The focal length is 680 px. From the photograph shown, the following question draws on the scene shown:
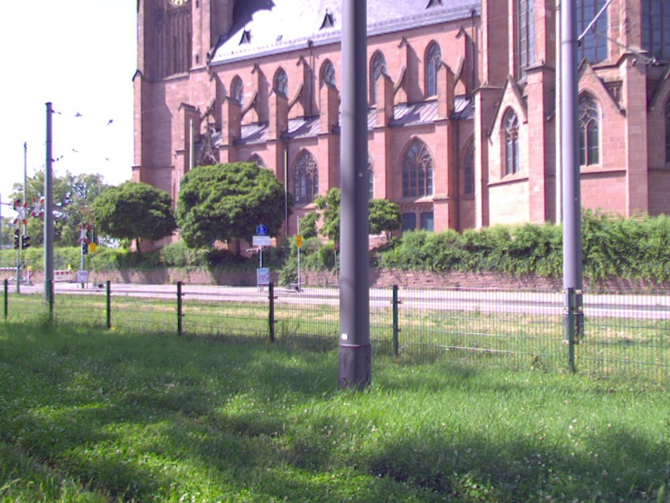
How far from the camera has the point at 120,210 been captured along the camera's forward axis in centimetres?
4950

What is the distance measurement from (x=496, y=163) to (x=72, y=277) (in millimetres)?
37334

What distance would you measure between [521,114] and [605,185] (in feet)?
20.3

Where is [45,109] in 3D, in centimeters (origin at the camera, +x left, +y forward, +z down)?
(1057, 2457, -504)

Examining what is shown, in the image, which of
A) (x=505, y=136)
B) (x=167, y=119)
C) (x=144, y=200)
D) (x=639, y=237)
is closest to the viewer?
(x=639, y=237)

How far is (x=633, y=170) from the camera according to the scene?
112ft

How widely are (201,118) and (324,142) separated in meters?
16.0

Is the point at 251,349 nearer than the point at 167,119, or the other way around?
the point at 251,349

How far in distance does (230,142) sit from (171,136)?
13.9 metres

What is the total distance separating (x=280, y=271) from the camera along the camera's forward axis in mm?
41566

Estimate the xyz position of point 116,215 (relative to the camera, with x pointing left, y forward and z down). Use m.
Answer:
(16.00, 49.43, -2.58)

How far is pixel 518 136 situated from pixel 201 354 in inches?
1234

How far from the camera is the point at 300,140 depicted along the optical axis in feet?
186

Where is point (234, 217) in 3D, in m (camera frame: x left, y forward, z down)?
(6.16, 41.60, -2.04)

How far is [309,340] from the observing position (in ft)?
41.8

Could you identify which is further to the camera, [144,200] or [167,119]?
[167,119]

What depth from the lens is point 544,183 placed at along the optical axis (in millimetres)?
36296

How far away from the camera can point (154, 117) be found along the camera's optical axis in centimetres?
7192

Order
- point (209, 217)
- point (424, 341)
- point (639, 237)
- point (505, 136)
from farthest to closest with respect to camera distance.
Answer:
point (209, 217)
point (505, 136)
point (639, 237)
point (424, 341)

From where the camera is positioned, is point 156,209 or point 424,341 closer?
point 424,341

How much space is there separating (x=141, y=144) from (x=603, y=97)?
49690 millimetres

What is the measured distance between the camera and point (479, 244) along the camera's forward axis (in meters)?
32.9

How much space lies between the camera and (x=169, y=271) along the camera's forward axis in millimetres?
49056
